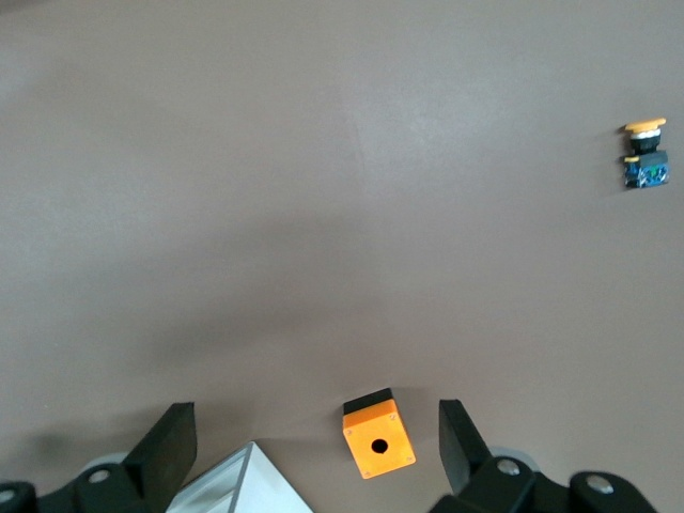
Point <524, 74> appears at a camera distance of 0.49 metres.
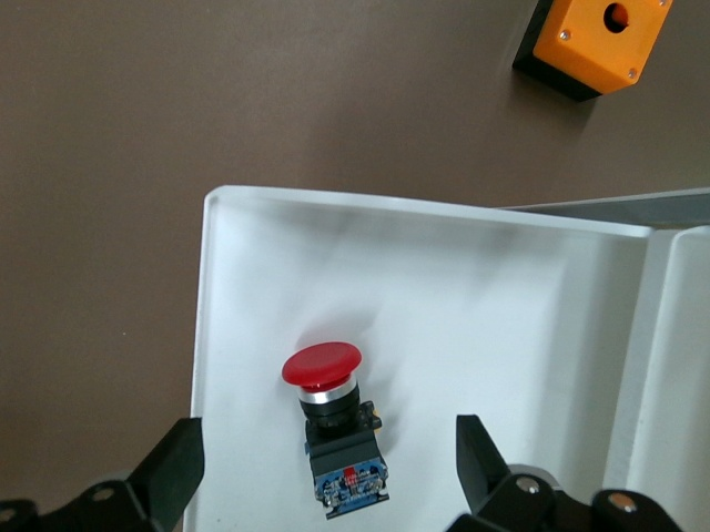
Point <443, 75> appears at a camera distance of 0.37 metres.
